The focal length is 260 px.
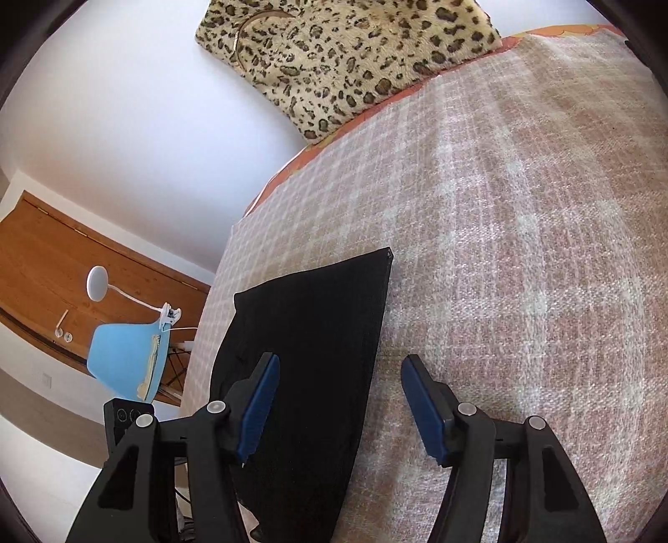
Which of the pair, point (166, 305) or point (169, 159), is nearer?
point (169, 159)

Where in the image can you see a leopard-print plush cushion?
[346, 54]

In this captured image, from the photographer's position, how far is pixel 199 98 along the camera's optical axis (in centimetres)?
40.7

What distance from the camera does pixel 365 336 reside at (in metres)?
0.136

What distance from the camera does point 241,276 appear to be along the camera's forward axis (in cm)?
39.2

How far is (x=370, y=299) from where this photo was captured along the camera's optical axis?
0.469 ft

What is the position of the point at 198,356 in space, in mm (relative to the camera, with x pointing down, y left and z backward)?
(137, 286, -464)

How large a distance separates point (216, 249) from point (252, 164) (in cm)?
79.6

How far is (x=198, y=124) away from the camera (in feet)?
1.606

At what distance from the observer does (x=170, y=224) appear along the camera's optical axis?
3.603 ft

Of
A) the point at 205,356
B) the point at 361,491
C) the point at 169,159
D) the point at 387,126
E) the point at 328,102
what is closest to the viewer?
the point at 361,491

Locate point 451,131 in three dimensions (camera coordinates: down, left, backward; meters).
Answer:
(-0.121, -0.087, -0.155)

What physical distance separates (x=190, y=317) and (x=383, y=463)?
5.603 feet

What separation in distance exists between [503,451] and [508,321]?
0.054 metres

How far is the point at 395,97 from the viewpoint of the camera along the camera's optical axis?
25.6 cm

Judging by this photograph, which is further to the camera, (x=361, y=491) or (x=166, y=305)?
(x=166, y=305)

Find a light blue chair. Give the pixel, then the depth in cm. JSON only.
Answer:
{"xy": [125, 359], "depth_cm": 86.0}

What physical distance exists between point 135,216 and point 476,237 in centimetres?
159.6

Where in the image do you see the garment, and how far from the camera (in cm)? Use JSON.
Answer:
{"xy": [309, 346], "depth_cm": 16.6}

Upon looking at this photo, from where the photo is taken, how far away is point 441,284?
12.3cm
